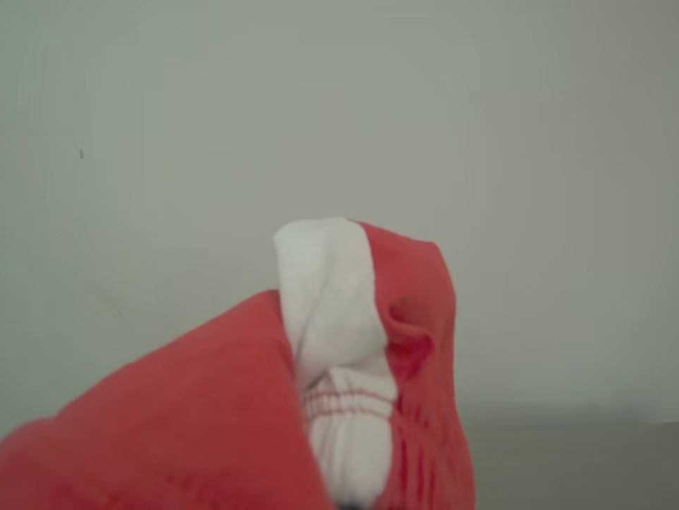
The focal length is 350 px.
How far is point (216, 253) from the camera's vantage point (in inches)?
15.35

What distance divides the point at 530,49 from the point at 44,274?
0.592 m

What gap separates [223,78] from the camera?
337 mm

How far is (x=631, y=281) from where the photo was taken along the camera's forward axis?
569 mm

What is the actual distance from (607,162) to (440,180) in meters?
0.238

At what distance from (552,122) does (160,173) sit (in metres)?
0.450

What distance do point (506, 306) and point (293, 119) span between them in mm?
393

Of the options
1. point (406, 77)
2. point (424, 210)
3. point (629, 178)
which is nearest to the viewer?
point (406, 77)

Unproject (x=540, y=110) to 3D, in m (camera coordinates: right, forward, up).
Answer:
(0.226, 0.426, 0.163)

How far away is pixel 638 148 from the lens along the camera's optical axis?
489 mm

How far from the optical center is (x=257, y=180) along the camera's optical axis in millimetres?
375

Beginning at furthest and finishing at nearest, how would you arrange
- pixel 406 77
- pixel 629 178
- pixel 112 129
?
pixel 629 178, pixel 406 77, pixel 112 129

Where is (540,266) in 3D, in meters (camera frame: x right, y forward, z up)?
(0.280, 0.516, -0.018)

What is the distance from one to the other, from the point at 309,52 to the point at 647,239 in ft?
1.797

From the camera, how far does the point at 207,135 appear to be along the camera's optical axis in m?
0.349

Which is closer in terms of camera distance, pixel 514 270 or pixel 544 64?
pixel 544 64

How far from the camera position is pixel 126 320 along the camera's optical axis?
38.9 centimetres

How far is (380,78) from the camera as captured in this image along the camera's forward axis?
1.220ft

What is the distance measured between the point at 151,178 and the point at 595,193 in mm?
559

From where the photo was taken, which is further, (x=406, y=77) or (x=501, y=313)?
(x=501, y=313)

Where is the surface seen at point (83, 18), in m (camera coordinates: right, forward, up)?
(-0.233, 0.293, 0.219)

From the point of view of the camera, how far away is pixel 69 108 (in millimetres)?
310

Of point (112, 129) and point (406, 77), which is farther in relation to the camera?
point (406, 77)
